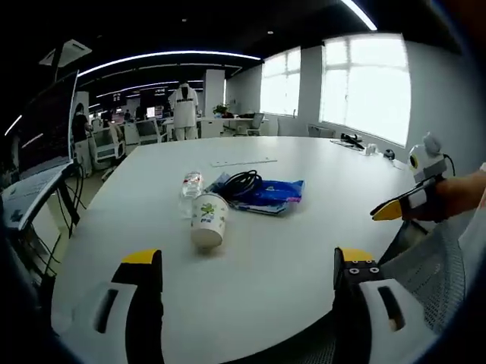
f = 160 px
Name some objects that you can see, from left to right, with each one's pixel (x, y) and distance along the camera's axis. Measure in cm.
office chair: [148, 130]; 221.2 cm
white shirt: [184, 109]; 241.0 cm
clear plastic bottle: [192, 184]; 34.9 cm
white paper cup: [209, 215]; 24.8 cm
green potted plant: [220, 110]; 359.5 cm
coiled black cable: [241, 183]; 38.8 cm
office chair: [254, 130]; 326.9 cm
blue plastic package: [272, 197]; 37.2 cm
office chair: [314, 130]; 239.8 cm

